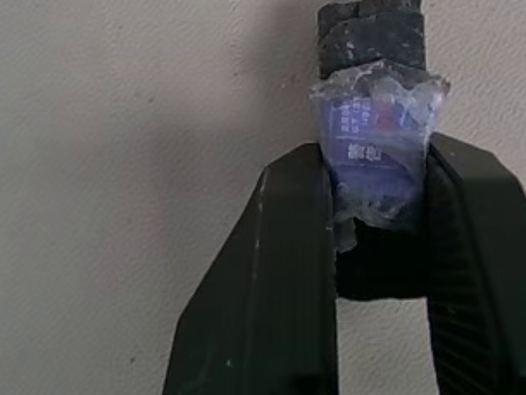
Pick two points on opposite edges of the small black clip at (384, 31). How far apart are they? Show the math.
Actual size ≈ 1.5 cm
Opposite edges: (317, 38), (423, 28)
Size in the image = √((423 - 317)² + (38 - 28)²) = 106 px
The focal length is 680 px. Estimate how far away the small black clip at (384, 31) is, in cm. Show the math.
Distance = focal length · actual size / size in the image = 680 · 1.5 / 106 = 9.6 cm
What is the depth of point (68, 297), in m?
0.11
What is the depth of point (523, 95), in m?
0.11
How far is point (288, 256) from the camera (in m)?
0.07
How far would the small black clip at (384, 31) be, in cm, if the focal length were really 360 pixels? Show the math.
Distance = focal length · actual size / size in the image = 360 · 1.5 / 106 = 5.1 cm
